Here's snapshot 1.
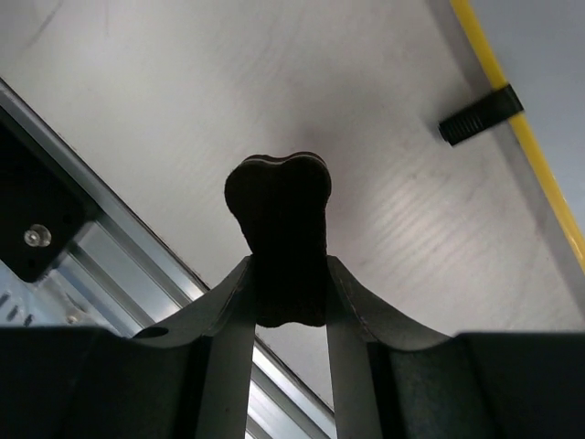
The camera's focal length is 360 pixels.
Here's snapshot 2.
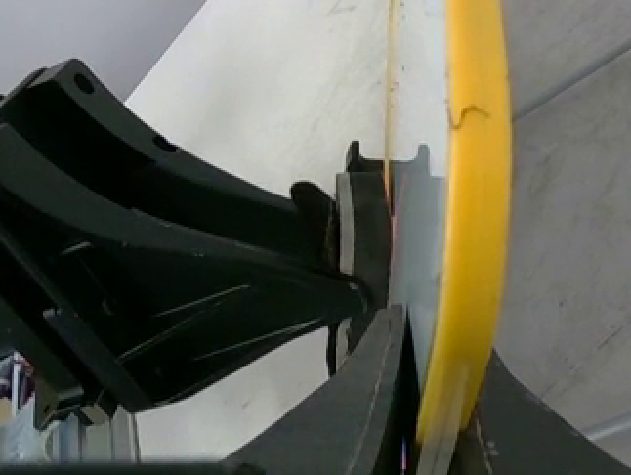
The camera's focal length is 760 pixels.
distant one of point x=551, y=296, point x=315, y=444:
point x=551, y=296
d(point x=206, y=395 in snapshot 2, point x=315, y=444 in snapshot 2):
33.6cm
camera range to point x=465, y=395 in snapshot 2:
8.4cm
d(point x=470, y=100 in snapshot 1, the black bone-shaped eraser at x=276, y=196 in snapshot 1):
11.7cm
